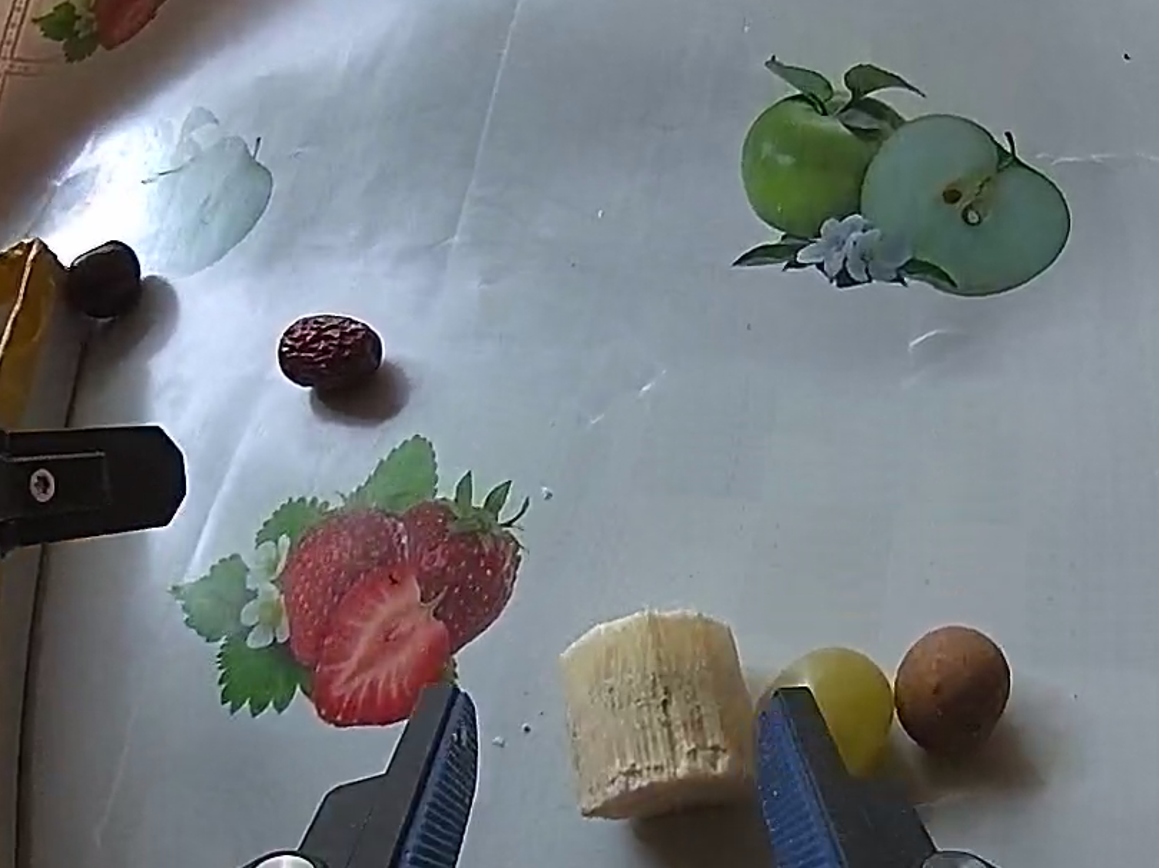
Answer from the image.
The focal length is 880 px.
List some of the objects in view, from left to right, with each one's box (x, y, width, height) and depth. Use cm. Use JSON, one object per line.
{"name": "black olive", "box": [66, 240, 76, 80], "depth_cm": 27.1}
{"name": "brown round nut", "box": [278, 315, 105, 78], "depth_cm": 22.4}
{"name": "banana piece", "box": [559, 612, 195, 207], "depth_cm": 14.0}
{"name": "green grape", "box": [773, 648, 121, 128], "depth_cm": 14.5}
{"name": "brown round nut", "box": [894, 626, 116, 130], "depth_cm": 14.0}

